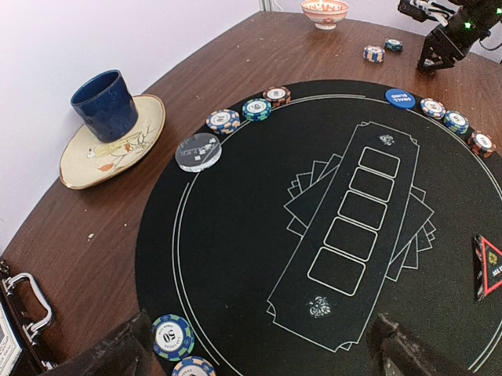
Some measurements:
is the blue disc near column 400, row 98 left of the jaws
No
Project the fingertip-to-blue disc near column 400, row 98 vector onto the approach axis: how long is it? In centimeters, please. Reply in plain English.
30.9 centimetres more.
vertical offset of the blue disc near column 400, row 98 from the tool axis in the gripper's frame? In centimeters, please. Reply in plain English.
8.1 centimetres up in the tool frame.
